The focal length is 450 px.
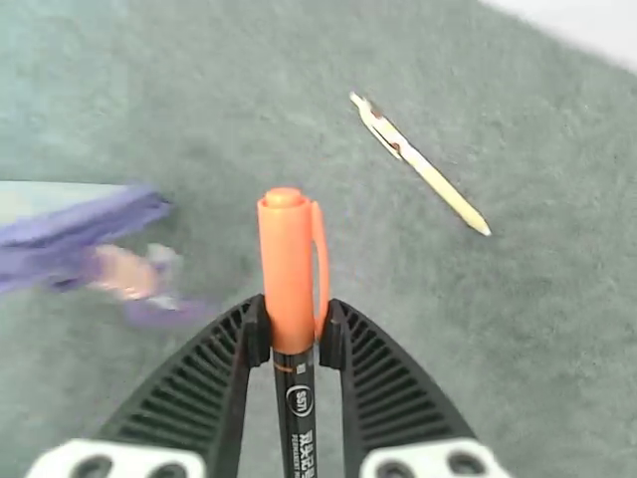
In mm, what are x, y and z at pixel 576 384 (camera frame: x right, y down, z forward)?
(181, 105, 328)

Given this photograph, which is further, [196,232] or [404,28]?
[404,28]

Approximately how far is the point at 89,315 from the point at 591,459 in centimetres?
36.4

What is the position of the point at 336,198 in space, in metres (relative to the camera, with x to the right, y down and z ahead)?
(0.006, -0.031, 0.335)

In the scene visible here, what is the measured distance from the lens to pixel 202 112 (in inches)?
13.25

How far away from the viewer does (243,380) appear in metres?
0.103

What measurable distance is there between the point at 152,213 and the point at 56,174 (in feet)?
0.251

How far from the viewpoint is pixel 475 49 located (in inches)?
14.51

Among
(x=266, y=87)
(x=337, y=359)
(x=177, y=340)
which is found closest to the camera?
(x=337, y=359)

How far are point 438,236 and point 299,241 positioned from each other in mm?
247

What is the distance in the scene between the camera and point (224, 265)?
12.52 inches

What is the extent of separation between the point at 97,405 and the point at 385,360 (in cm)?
26.6

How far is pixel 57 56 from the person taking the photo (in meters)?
0.333

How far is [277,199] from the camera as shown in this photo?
0.105 m

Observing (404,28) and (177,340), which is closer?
(177,340)

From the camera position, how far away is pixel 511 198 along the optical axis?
13.74 inches

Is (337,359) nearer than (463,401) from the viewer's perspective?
Yes

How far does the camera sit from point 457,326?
327 mm

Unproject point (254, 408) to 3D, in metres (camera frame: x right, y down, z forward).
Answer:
(-0.050, 0.113, 0.303)

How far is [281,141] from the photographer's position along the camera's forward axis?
1.111ft

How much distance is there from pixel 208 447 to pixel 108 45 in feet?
1.142

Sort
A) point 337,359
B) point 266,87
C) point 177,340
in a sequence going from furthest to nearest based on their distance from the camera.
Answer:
point 266,87 > point 177,340 > point 337,359

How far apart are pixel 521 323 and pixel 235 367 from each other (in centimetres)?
28.6
